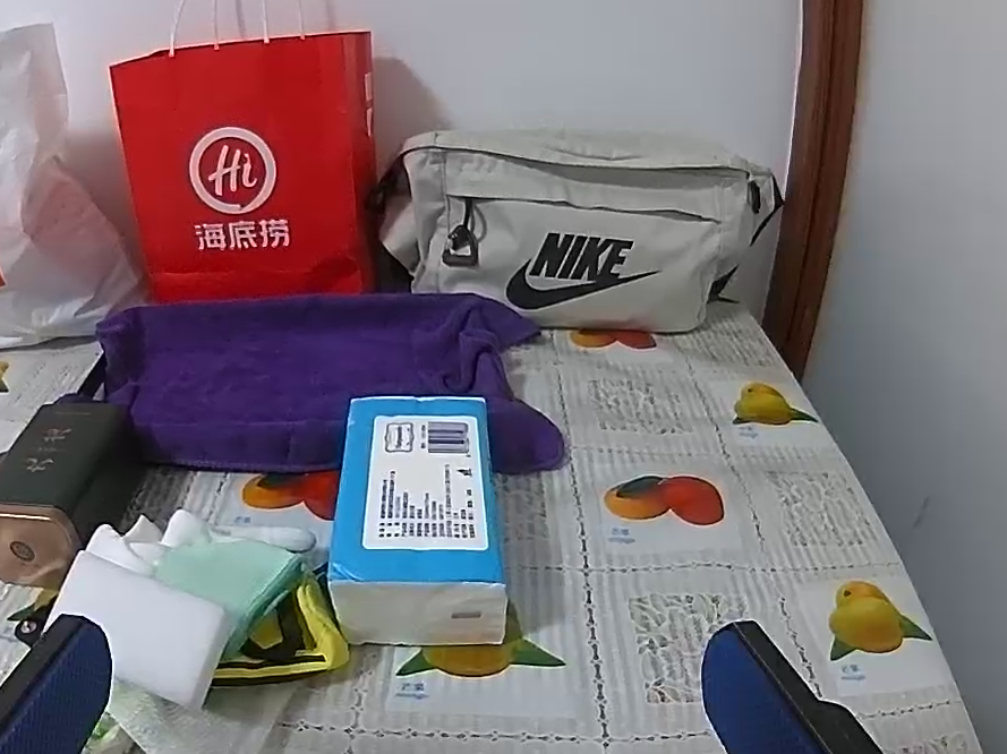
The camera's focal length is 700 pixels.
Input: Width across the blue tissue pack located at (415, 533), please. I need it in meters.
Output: approximately 0.086 meters
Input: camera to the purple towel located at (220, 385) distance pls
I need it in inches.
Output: approximately 22.8 inches
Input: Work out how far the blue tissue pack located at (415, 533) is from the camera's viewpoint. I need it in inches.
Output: approximately 14.1 inches
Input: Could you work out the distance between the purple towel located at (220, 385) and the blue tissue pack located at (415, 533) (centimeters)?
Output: approximately 28.9 centimeters
